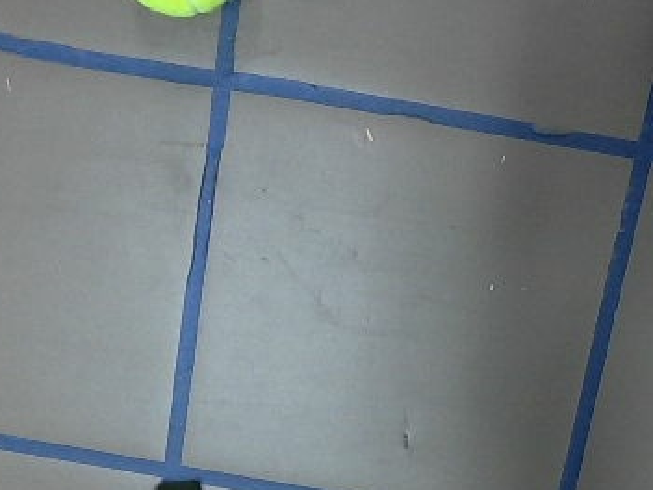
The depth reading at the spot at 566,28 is 47.1 centimetres.
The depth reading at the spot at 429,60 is 48.1 centimetres.
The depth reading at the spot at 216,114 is 49.7 centimetres.
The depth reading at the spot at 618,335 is 49.4 centimetres.
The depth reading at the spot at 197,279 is 51.3 centimetres.
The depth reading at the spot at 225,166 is 50.1 centimetres.
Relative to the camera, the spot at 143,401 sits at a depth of 52.8 centimetres.
